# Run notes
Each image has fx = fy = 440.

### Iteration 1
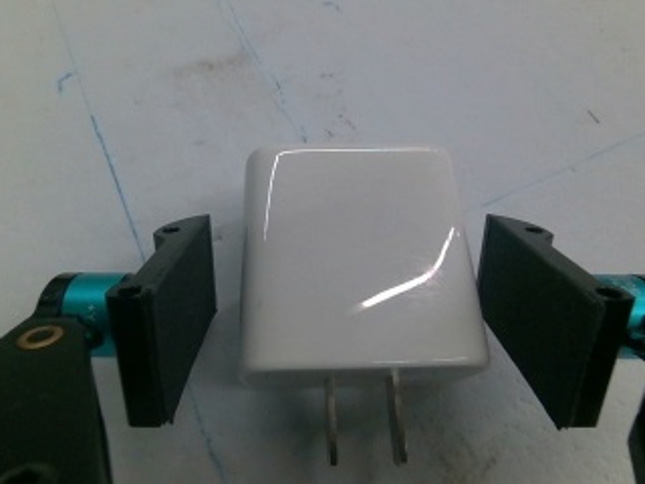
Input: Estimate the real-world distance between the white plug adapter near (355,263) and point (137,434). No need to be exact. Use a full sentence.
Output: A straight line from the white plug adapter near (355,263) to point (137,434) would be 6cm long.
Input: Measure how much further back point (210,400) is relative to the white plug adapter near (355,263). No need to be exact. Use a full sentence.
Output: The depth gap between the white plug adapter near (355,263) and the farther point (210,400) is 2cm.
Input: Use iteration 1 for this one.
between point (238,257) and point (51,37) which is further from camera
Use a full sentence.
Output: Between point (238,257) and point (51,37), the object deeper in the scene is point (51,37).

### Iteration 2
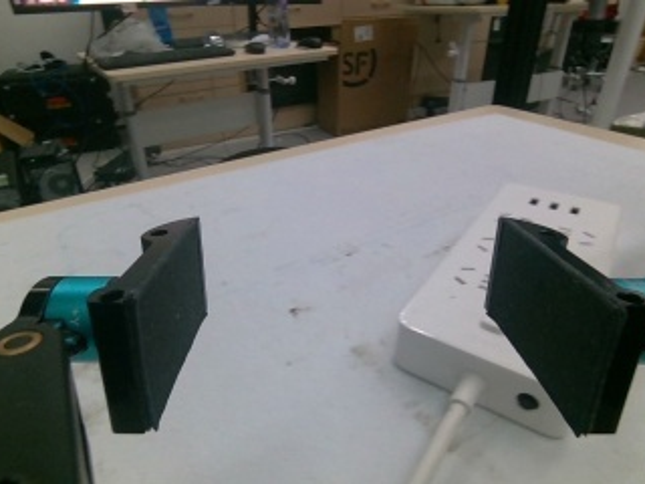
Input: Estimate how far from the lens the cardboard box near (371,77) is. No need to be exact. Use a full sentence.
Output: The camera is separated from the cardboard box near (371,77) by 256cm.
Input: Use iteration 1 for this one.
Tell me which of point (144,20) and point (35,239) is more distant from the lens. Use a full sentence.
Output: When point (144,20) and point (35,239) are compared by camera distance, the farther is point (144,20).

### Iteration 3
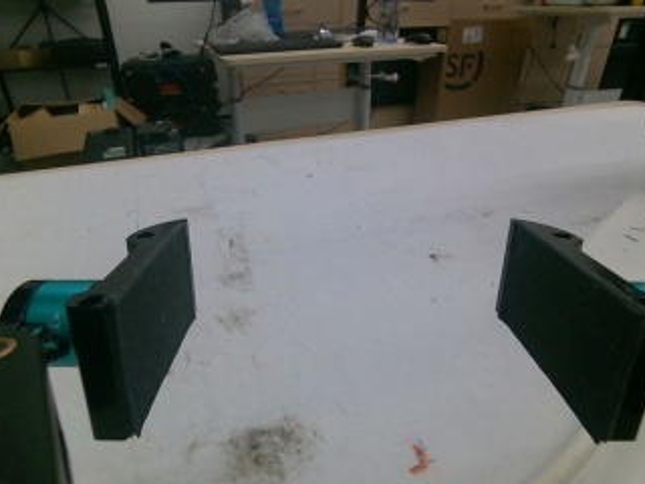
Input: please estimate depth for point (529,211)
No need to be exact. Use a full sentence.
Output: The depth at point (529,211) is 33cm.
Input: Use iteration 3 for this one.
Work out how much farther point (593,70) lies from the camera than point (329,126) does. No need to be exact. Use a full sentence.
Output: The camera's distance to point (593,70) is greater than its distance to point (329,126) by 33cm.
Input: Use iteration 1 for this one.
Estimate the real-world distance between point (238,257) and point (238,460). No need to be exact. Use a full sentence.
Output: The estimated distance from point (238,460) to point (238,257) is 5cm.
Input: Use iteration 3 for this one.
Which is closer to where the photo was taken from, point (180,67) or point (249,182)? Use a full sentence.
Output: Comparing how far point (180,67) and point (249,182) are from the camera, the nearer is point (249,182).
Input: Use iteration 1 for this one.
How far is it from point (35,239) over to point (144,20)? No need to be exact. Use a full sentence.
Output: Point (35,239) and point (144,20) are 9cm apart.
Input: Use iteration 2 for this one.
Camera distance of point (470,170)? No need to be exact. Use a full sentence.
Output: Seen from the camera, point (470,170) lies at a depth of 47cm.
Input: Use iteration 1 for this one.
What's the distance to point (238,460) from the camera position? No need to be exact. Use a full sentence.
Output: The distance between the lens and point (238,460) is 10cm.
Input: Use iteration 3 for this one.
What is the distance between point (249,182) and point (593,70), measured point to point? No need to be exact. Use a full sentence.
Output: The distance of point (249,182) from point (593,70) is about 277cm.
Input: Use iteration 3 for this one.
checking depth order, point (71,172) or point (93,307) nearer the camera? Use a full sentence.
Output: In the comparison between point (71,172) and point (93,307), the closer to the camera is point (93,307).
